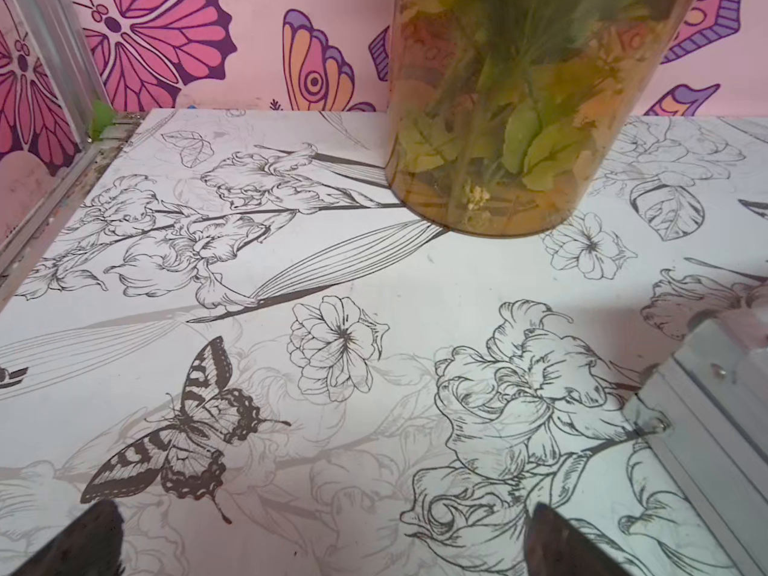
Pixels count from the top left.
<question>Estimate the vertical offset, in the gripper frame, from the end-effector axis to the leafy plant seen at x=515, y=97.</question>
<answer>Up 0.078 m.</answer>
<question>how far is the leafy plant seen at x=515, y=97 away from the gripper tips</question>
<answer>0.218 m.</answer>
